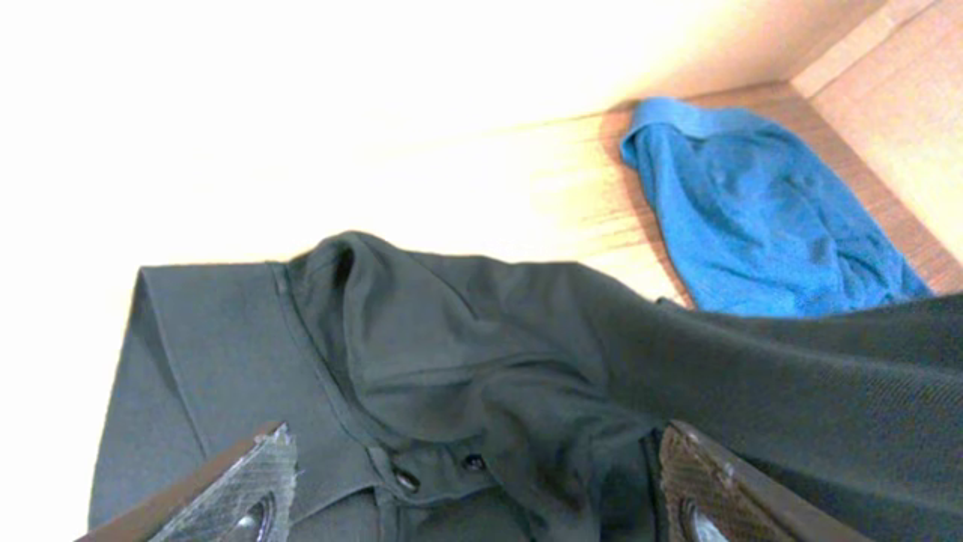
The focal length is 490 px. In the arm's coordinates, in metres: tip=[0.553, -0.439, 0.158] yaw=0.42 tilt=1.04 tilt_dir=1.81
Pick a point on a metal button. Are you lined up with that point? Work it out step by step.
Metal button: pixel (410, 482)
Where the gripper would land if it went straight down: (379, 515)
Gap right in the image ≈ 0.012 m
Gap up in the image ≈ 0.014 m
Image right, in the arm's axes = (cos(yaw), sin(yaw)) = (cos(0.42), sin(0.42)) = (0.913, 0.408)
Image up, in the arm's axes = (-sin(yaw), cos(yaw)) = (-0.408, 0.913)
Move = gap right × image right + gap up × image up = 0.012 × (0.913, 0.408) + 0.014 × (-0.408, 0.913) = (0.005, 0.018) m
Target = tip + move = (0.553, -0.439) + (0.005, 0.018) = (0.558, -0.421) m
Distance to move = √(0.005² + 0.018²) = 0.019 m
Lined up (within 0.02 m)? 0.019 < 0.02, so yes
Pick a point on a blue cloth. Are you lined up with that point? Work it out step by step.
Blue cloth: pixel (780, 249)
Where the gripper would land if it went straight down: (379, 515)
Gap right in the image ≈ 0.288 m
Gap up in the image ≈ 0.198 m
Image right, in the arm's axes = (cos(yaw), sin(yaw)) = (cos(0.42), sin(0.42)) = (0.913, 0.408)
Image up, in the arm's axes = (-sin(yaw), cos(yaw)) = (-0.408, 0.913)
Move = gap right × image right + gap up × image up = 0.288 × (0.913, 0.408) + 0.198 × (-0.408, 0.913) = (0.182, 0.298) m
Target = tip + move = (0.553, -0.439) + (0.182, 0.298) = (0.735, -0.141) m
Distance to move = √(0.182² + 0.298²) = 0.349 m
Lined up (within 0.02 m)? 0.349 ≥ 0.02, so no
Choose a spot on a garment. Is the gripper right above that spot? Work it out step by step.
Garment: pixel (476, 381)
Where the gripper would land if it went straight down: (379, 515)
Gap right in the image ≈ 0.041 m
Gap up in the image ≈ 0.065 m
Image right, in the arm's axes = (cos(yaw), sin(yaw)) = (cos(0.42), sin(0.42)) = (0.913, 0.408)
Image up, in the arm's axes = (-sin(yaw), cos(yaw)) = (-0.408, 0.913)
Move = gap right × image right + gap up × image up = 0.041 × (0.913, 0.408) + 0.065 × (-0.408, 0.913) = (0.011, 0.076) m
Target = tip + move = (0.553, -0.439) + (0.011, 0.076) = (0.564, -0.363) m
Distance to move = √(0.011² + 0.076²) = 0.077 m
Lined up (within 0.02 m)? 0.077 ≥ 0.02, so no
